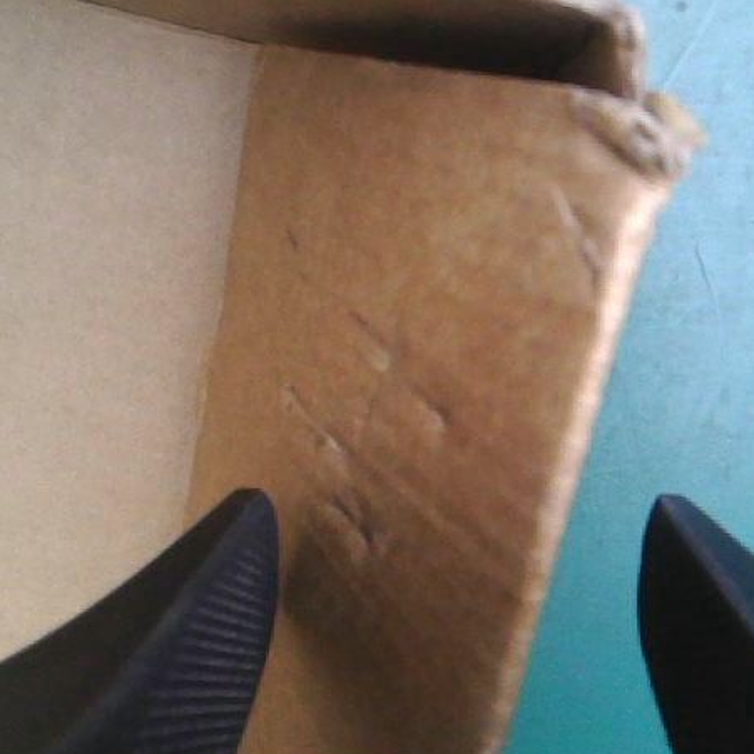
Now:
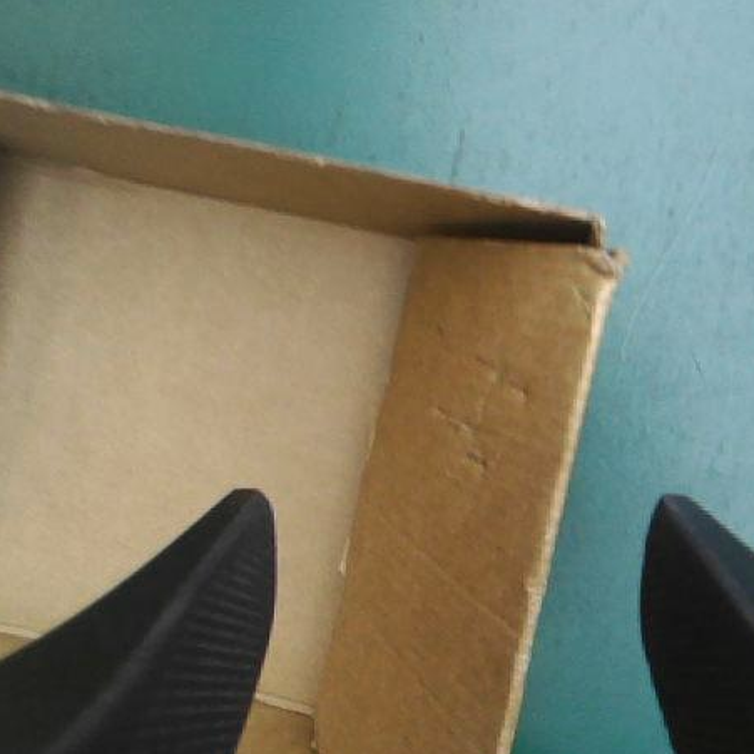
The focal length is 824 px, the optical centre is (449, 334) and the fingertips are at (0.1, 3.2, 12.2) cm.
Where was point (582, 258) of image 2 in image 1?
[585, 122]
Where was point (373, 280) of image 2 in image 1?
[172, 114]
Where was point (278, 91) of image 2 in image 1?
out of view
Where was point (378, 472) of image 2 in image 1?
[208, 462]
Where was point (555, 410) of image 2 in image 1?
[509, 484]
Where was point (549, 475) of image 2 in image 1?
[490, 625]
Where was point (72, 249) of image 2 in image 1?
out of view
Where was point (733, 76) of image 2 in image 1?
out of view
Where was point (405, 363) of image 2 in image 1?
[241, 285]
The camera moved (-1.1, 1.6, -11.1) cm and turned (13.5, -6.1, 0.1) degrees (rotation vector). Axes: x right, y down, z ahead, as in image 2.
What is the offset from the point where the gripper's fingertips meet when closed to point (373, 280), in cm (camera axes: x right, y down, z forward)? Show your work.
Match in image 1: (172, 114)
Lens distortion: small
Without the rotation = (172, 114) rotated by (-13.5, 6.1, -0.1) degrees = (274, 317)
Disparity in x = 274 - 373 = -99 px
Pixels from centre = 274 - 449 = -175 px
Depth = (focal length · move right - pixels from centre · move ahead) / disparity = (824 · (-1.1) - (-175) · (-11.1)) / (-99) = (-906.4 - 1942.5) / (-99) = -2848.9 / (-99) = 28.8 cm
Right of the camera = (x - centre x) · depth / focal length = (373 - 449) · 28.8 / 824 = -2.7 cm
Down from the camera = (y - centre y) · depth / focal length = (280 - 334) · 28.8 / 824 = -1.9 cm
From the fingertips = (right, down, depth) - fingertips = (-2.7, -1.9, 28.8) - (0.1, 3.2, 12.2) = (-2.8, -5.1, 16.6) cm
Between the fingers? no
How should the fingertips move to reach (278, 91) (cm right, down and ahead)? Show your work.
Match in image 1: out of view, so can't triangulate
Estimated depth ≈ 30.4 cm
Right of the camera = (x - centre x) · depth / focal length = (278 - 449) · 30.4 / 824 = -6.3 cm
Down from the camera = (y - centre y) · depth / focal length = (91 - 334) · 30.4 / 824 = -9.0 cm
From the fingertips = (right, down, depth) - fingertips = (-6.3, -9.0, 30.4) - (0.1, 3.2, 12.2) = (-6.4, -12.2, 18.2) cm
Between the fingers? no
